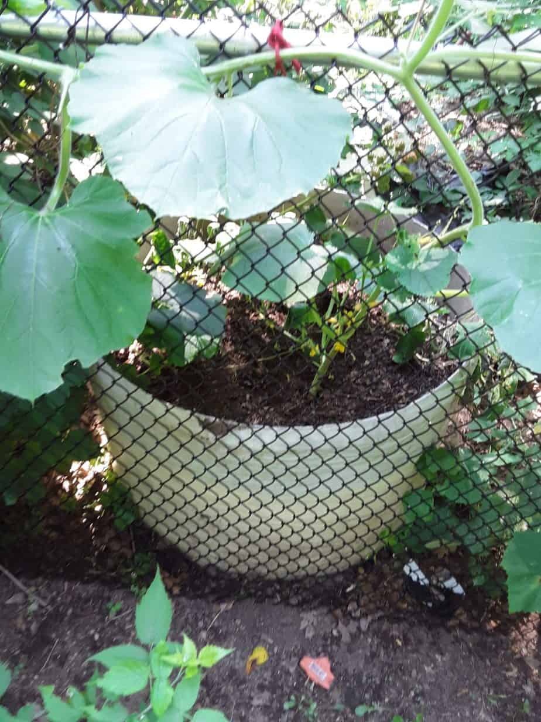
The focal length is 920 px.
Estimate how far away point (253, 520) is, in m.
1.434
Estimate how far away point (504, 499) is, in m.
1.383
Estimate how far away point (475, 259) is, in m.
0.956
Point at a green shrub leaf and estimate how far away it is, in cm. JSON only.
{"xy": [202, 132], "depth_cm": 88.6}
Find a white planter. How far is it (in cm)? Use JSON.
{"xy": [268, 477], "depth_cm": 135.0}
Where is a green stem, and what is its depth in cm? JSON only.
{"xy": [304, 55], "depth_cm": 98.1}
